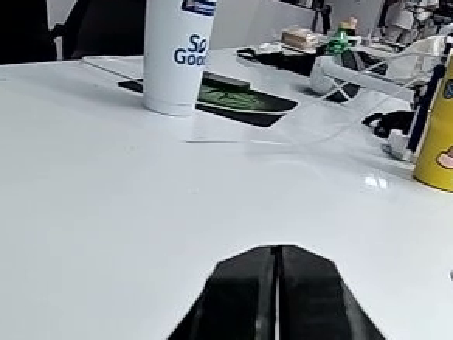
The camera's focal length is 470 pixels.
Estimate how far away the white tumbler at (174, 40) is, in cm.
56.5
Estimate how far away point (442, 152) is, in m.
0.574
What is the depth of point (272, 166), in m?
0.507
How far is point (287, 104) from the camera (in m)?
0.871
